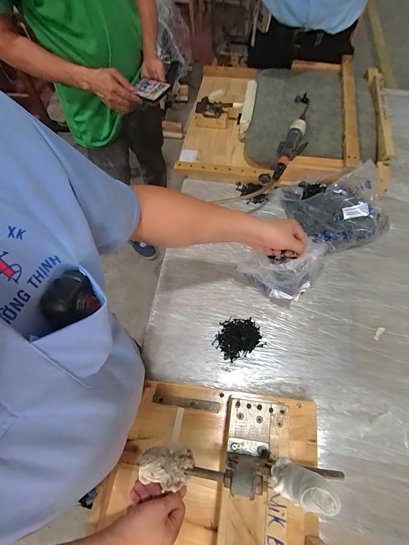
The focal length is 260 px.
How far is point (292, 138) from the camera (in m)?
0.742
